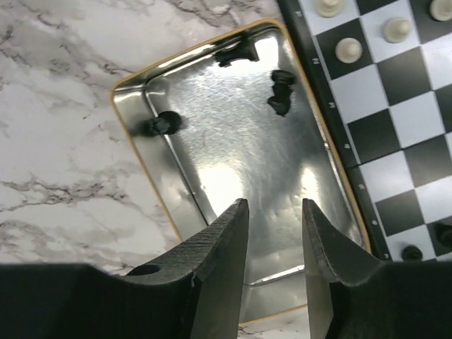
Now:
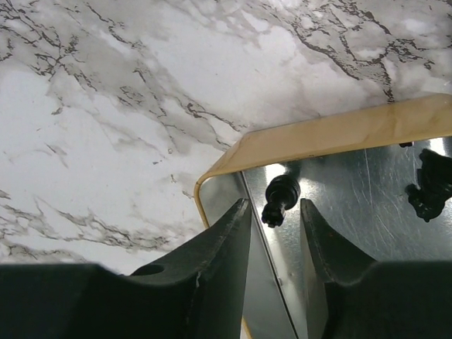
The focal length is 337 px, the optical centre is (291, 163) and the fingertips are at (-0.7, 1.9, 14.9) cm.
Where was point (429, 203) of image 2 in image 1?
[279, 100]
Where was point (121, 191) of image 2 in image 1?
[58, 149]
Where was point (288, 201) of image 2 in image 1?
[181, 120]
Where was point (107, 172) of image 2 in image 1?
[45, 135]
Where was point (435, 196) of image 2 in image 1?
[279, 91]
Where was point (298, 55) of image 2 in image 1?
[176, 16]
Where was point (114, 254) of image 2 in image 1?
[56, 212]
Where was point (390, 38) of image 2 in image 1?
out of view
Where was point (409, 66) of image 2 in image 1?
[247, 13]
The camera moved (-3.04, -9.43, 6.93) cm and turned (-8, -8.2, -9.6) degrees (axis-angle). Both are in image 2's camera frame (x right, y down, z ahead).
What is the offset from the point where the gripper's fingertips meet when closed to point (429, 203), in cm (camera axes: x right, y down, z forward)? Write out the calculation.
In image 1: (279, 100)
Lens distortion: small
With the camera's turn undone = (279, 100) rotated by (8, 8.2, 9.6) degrees = (343, 52)
Disparity in y = 52 - 203 = -151 px
Pixels from centre = 52 - 163 = -111 px
Depth = (focal length × move down - pixels from centre × move ahead) / disparity = (337 × (-9.43) - (-111) × 6.93) / (-151) = (-3177.91 - (-769.23)) / (-151) = -2408.68 / (-151) = 16.0 cm
Right of the camera = (x - centre x) × depth / focal length = (429 - 291) × 16.0 / 337 = 6.6 cm
Down from the camera = (y - centre y) × depth / focal length = (203 - 163) × 16.0 / 337 = 1.9 cm
Offset = (right, down, depth) - fingertips = (6.6, 1.9, 16.0) - (-0.7, 1.9, 14.9) = (7.3, 0.0, 1.1) cm
Would the fingertips close on that exact spot? no
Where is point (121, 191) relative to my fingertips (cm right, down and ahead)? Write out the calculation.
In image 1: (58, 149)
Lens distortion: small
With the camera's turn undone = (58, 149) rotated by (8, 8.2, 9.6) degrees = (128, 72)
Disparity in y = 72 - 191 = -119 px
Pixels from centre = 72 - 163 = -91 px
Depth = (focal length × move down - pixels from centre × move ahead) / disparity = (337 × (-9.43) - (-91) × 6.93) / (-119) = (-3177.91 - (-630.63)) / (-119) = -2547.28 / (-119) = 21.4 cm
Right of the camera = (x - centre x) × depth / focal length = (121 - 291) × 21.4 / 337 = -10.8 cm
Down from the camera = (y - centre y) × depth / focal length = (191 - 163) × 21.4 / 337 = 1.8 cm
Offset = (right, down, depth) - fingertips = (-10.8, 1.8, 21.4) - (-0.7, 1.9, 14.9) = (-10.1, -0.1, 6.5) cm
Would the fingertips close on that exact spot? no
